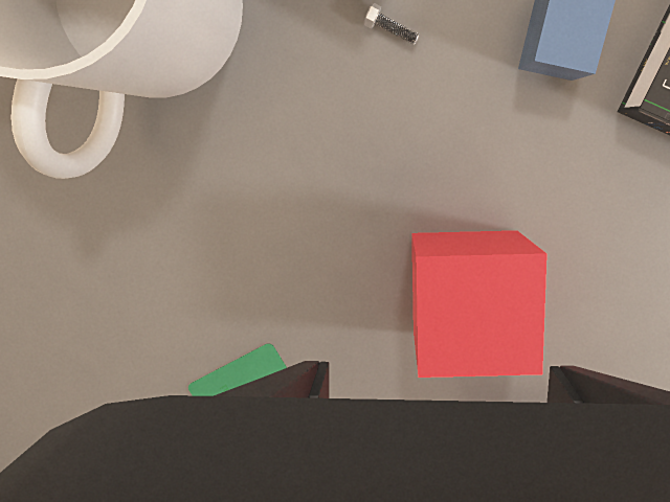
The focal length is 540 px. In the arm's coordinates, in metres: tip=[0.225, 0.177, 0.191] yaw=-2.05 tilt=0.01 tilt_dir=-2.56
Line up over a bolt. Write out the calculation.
Bolt: pixel (387, 24)
Where the gripper would land: (411, 242)
Offset right in the image ≈ -0.014 m
Offset up in the image ≈ 0.104 m
Image right, in the arm's axes = (cos(yaw), sin(yaw)) = (cos(-2.05), sin(-2.05)) = (-0.461, -0.887)
Image up, in the arm's axes = (-sin(yaw), cos(yaw)) = (0.887, -0.461)
Move = offset right · image right + offset up · image up = -0.014 · (-0.461, -0.887) + 0.104 · (0.887, -0.461) = (0.099, -0.036) m
Goal = tip + move = (0.225, 0.177) + (0.099, -0.036) = (0.324, 0.141) m
Length of the move = √(0.099² + (-0.036)²) = 0.105 m
Already lined up (within 0.02 m)? 0.105 ≥ 0.02, so no
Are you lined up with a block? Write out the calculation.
Block: pixel (565, 38)
Where the gripper would land: (411, 242)
Offset right in the image ≈ 0.062 m
Offset up in the image ≈ 0.095 m
Image right, in the arm's axes = (cos(yaw), sin(yaw)) = (cos(-2.05), sin(-2.05)) = (-0.461, -0.887)
Image up, in the arm's axes = (-sin(yaw), cos(yaw)) = (0.887, -0.461)
Move = offset right · image right + offset up · image up = 0.062 · (-0.461, -0.887) + 0.095 · (0.887, -0.461) = (0.056, -0.099) m
Goal = tip + move = (0.225, 0.177) + (0.056, -0.099) = (0.281, 0.078) m
Length of the move = √(0.056² + (-0.099)²) = 0.114 m
Lined up (within 0.02 m)? 0.114 ≥ 0.02, so no
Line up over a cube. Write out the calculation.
Cube: pixel (477, 303)
Where the gripper would land: (411, 242)
Offset right in the image ≈ 0.027 m
Offset up in the image ≈ -0.015 m
Image right, in the arm's axes = (cos(yaw), sin(yaw)) = (cos(-2.05), sin(-2.05)) = (-0.461, -0.887)
Image up, in the arm's axes = (-sin(yaw), cos(yaw)) = (0.887, -0.461)
Move = offset right · image right + offset up · image up = 0.027 · (-0.461, -0.887) + (-0.015) · (0.887, -0.461) = (-0.026, -0.017) m
Goal = tip + move = (0.225, 0.177) + (-0.026, -0.017) = (0.199, 0.160) m
Length of the move = √((-0.026)² + (-0.017)²) = 0.031 m
Already lined up (within 0.02 m)? 0.031 ≥ 0.02, so no
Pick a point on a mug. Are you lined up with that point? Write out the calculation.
Mug: pixel (126, 63)
Where the gripper would land: (411, 242)
Offset right in the image ≈ -0.103 m
Offset up in the image ≈ 0.077 m
Image right, in the arm's axes = (cos(yaw), sin(yaw)) = (cos(-2.05), sin(-2.05)) = (-0.461, -0.887)
Image up, in the arm's axes = (-sin(yaw), cos(yaw)) = (0.887, -0.461)
Move = offset right · image right + offset up · image up = -0.103 · (-0.461, -0.887) + 0.077 · (0.887, -0.461) = (0.116, 0.056) m
Goal = tip + move = (0.225, 0.177) + (0.116, 0.056) = (0.341, 0.233) m
Length of the move = √(0.116² + 0.056²) = 0.129 m
Lined up (within 0.02 m)? 0.129 ≥ 0.02, so no
